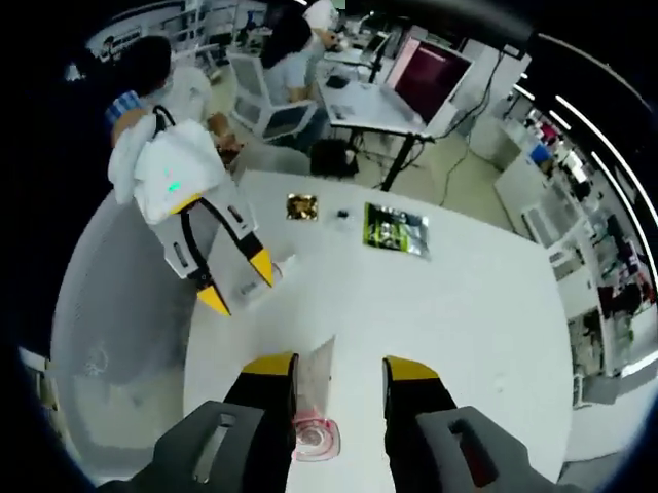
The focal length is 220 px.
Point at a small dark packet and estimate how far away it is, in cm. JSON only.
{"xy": [300, 207], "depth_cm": 42.4}
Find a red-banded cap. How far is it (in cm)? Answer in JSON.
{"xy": [316, 435], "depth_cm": 12.0}
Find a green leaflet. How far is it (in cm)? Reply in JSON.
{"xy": [396, 227], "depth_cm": 45.5}
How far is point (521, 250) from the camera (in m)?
0.59
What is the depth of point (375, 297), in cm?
36.8
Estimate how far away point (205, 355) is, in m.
0.25
